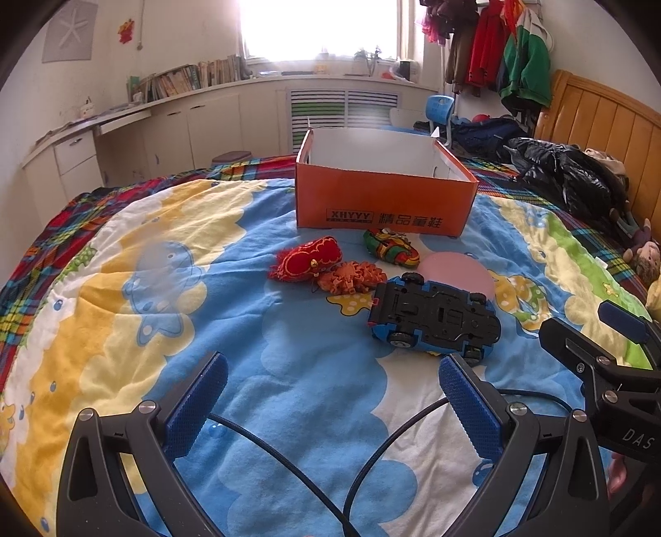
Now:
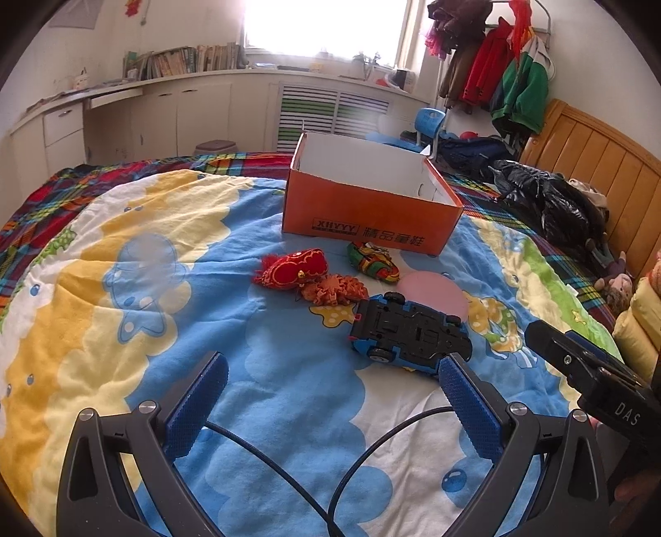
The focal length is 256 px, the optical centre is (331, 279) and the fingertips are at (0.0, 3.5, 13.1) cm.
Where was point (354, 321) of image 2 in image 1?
[372, 306]
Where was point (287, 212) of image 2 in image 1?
[299, 206]
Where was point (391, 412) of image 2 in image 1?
[415, 400]
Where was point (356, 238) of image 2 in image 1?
[372, 226]
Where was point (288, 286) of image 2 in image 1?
[302, 277]
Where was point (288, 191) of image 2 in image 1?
[298, 185]
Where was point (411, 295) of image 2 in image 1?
[431, 275]
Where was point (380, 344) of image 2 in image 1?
[400, 328]
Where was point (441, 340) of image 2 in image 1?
[466, 320]
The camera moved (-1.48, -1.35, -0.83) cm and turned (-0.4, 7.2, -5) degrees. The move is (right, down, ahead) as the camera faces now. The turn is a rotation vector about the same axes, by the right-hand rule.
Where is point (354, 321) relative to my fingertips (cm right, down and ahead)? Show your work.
Same point in image 1: (372, 306)
Lens distortion: small
With the camera's turn undone = (372, 306) rotated by (0.4, -7.2, 5) degrees = (337, 306)
Parallax in x = 337 - 354 = -17 px
Pixels from centre = 337 - 331 = 6 px
Depth = (focal length * move right - pixels from centre * move ahead) / parallax = (256 * (-1.48) - 6 * (-0.83)) / (-17) = (-378.88 - (-4.98)) / (-17) = -373.9 / (-17) = 22.0 cm
Right of the camera = (x - centre x) * depth / focal length = (354 - 331) * 22.0 / 256 = 2.0 cm
Down from the camera = (y - centre y) * depth / focal length = (321 - 279) * 22.0 / 256 = 3.6 cm
From the fingertips = (right, down, depth) - fingertips = (2.0, 3.6, 22.0) - (0.0, 3.5, 13.1) = (2.0, 0.1, 8.9) cm
Between the fingers? no
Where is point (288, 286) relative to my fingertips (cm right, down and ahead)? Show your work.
Same point in image 1: (302, 277)
Lens distortion: small
With the camera's turn undone = (302, 277) rotated by (0.4, -7.2, 5) degrees = (269, 271)
Parallax in x = 269 - 288 = -19 px
Pixels from centre = 269 - 331 = -62 px
Depth = (focal length * move right - pixels from centre * move ahead) / parallax = (256 * (-1.48) - (-62) * (-0.83)) / (-19) = (-378.88 - 51.46) / (-19) = -430.34 / (-19) = 22.6 cm
Right of the camera = (x - centre x) * depth / focal length = (288 - 331) * 22.6 / 256 = -3.8 cm
Down from the camera = (y - centre y) * depth / focal length = (286 - 279) * 22.6 / 256 = 0.6 cm
From the fingertips = (right, down, depth) - fingertips = (-3.8, 0.6, 22.6) - (0.0, 3.5, 13.1) = (-3.8, -2.9, 9.5) cm
Between the fingers? no
